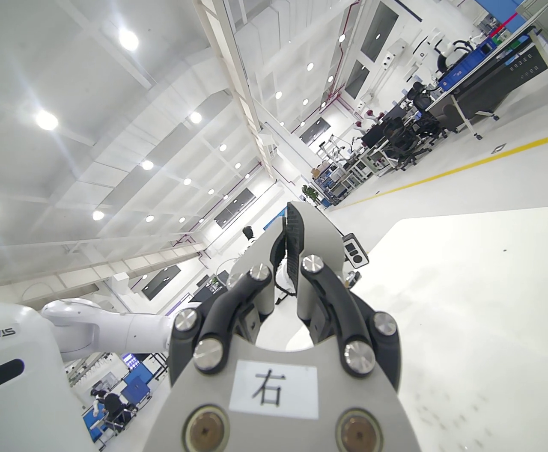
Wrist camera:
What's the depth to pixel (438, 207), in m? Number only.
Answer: 2.0
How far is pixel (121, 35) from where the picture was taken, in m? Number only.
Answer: 2.1
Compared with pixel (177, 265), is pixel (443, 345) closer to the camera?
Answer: yes
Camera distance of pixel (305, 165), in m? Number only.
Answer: 5.4
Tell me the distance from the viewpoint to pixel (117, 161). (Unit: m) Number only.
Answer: 3.1
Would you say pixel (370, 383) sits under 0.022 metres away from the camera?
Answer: no
